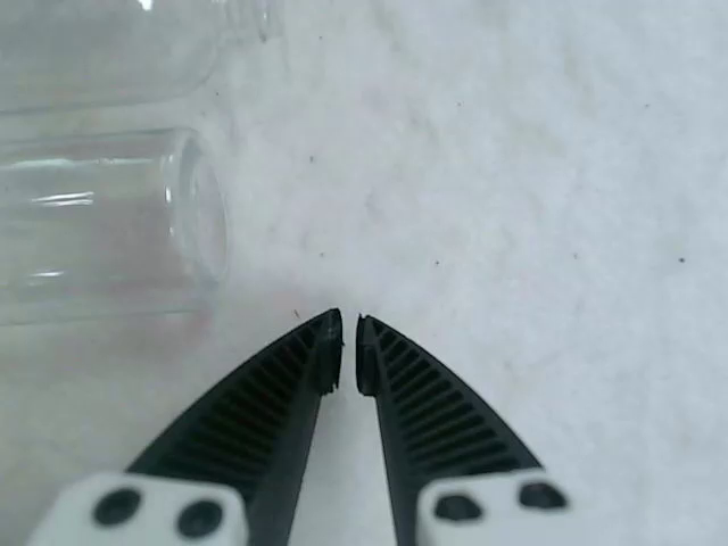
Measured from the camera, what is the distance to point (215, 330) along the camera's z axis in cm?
15.0

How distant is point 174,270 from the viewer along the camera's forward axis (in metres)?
0.15

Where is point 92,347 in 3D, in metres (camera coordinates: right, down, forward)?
(-0.080, 0.021, 0.148)

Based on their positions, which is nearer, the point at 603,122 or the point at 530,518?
the point at 530,518

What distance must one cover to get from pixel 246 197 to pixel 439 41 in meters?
0.08

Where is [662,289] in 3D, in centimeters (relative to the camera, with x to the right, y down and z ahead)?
(8.8, 0.5, 15.6)

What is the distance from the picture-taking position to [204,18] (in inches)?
6.00

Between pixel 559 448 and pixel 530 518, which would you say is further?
pixel 559 448

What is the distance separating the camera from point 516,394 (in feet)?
0.50

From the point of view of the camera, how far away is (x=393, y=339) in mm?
128

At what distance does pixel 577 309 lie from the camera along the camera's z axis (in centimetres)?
15.5

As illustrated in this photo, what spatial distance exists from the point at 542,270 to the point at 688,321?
0.154ft

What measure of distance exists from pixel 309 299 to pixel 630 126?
112 millimetres

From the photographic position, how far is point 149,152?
14.7 cm

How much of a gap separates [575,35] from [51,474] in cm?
20.3

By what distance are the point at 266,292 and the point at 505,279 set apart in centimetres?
7.2

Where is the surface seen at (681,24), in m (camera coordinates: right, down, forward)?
(0.099, -0.080, 0.164)

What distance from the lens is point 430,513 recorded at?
0.07 meters

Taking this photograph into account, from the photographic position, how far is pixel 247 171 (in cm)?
15.1

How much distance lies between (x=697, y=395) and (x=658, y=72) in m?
0.10

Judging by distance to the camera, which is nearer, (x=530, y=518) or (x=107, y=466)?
(x=530, y=518)
